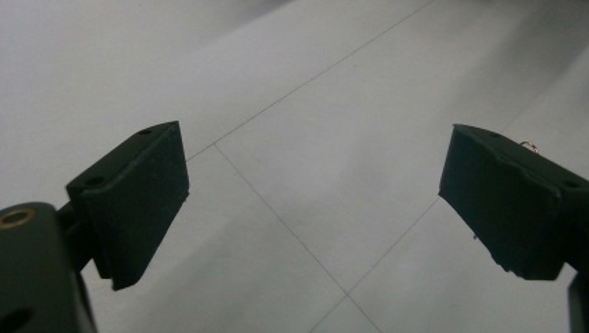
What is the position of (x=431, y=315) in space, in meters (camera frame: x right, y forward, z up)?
(0.053, 0.116, -0.058)

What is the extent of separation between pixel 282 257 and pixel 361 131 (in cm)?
7.6

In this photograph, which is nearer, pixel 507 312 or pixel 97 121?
pixel 507 312

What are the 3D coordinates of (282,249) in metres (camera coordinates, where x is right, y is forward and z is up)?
(-0.005, 0.127, -0.035)

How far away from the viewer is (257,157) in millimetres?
147

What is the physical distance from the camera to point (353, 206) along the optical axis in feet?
0.449

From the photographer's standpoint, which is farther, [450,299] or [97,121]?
[97,121]

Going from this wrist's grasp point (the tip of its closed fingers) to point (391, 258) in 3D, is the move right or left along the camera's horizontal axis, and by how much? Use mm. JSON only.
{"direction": "right", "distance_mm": 36}

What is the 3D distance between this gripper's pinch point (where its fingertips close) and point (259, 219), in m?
0.042

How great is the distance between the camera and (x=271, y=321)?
4.46 inches

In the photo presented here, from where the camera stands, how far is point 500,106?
166 mm

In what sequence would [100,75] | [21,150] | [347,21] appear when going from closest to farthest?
[21,150], [100,75], [347,21]

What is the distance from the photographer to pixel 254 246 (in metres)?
0.126

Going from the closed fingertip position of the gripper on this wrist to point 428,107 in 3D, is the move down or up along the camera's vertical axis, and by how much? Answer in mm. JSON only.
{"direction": "up", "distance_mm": 28}

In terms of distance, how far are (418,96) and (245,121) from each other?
97 millimetres

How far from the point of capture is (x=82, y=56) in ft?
0.574

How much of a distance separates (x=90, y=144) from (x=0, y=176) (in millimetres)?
39

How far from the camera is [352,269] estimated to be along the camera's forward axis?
12.4 cm

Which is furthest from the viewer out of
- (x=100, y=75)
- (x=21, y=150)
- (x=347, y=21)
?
(x=347, y=21)

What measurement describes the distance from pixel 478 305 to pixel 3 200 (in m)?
0.204

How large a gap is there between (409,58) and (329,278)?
0.138 m

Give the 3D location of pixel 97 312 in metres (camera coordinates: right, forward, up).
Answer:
(-0.074, 0.112, -0.055)

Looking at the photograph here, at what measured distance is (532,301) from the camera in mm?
120

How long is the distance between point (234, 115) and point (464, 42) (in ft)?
0.501

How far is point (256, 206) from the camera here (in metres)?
0.135

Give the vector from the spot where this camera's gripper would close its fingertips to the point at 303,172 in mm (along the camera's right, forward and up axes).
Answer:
(0, 36, -8)

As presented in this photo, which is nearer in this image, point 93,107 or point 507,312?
point 507,312
